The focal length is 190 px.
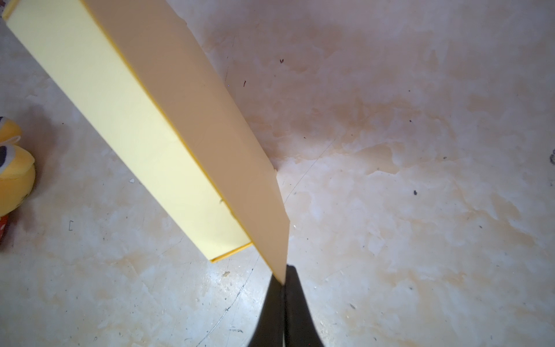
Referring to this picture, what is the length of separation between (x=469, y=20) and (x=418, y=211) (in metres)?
0.176

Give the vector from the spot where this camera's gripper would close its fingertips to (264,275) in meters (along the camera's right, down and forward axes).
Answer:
(-0.018, 0.059, 0.119)

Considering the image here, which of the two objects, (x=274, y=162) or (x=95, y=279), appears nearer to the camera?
(x=274, y=162)

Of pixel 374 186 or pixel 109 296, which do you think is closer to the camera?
pixel 374 186

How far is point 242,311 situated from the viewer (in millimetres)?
217

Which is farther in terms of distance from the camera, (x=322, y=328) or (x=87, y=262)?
(x=87, y=262)

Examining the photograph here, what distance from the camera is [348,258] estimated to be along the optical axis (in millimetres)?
197

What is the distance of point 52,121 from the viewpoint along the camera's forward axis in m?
0.280

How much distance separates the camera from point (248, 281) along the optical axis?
0.712 feet

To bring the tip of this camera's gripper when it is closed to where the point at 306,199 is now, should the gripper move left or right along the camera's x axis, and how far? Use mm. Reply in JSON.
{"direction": "right", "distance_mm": 28}

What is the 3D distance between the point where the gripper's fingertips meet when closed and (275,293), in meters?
0.021

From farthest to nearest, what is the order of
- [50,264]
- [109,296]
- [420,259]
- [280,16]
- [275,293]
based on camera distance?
[50,264], [109,296], [280,16], [420,259], [275,293]

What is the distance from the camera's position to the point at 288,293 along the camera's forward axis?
74 mm

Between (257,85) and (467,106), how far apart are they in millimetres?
207

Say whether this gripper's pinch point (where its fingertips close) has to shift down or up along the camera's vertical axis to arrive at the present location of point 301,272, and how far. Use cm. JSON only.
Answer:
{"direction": "down", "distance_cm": 5.2}

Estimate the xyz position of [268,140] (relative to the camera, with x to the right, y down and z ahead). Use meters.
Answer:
(-0.015, -0.030, 0.217)

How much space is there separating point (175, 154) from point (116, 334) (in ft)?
0.985

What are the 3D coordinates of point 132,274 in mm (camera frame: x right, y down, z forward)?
(-190, 125, 247)

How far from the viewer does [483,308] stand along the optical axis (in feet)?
0.573

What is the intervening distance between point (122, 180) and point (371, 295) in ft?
1.046

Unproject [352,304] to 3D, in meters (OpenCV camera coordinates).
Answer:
(0.071, 0.127, 0.196)

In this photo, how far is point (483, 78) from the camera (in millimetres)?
179

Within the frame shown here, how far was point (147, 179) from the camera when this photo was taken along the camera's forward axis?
0.340 ft

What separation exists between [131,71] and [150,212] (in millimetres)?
222

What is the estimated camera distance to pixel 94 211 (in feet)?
0.854

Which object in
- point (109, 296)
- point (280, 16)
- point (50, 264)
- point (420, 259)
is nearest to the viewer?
point (420, 259)

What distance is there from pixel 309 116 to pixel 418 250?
0.533 ft
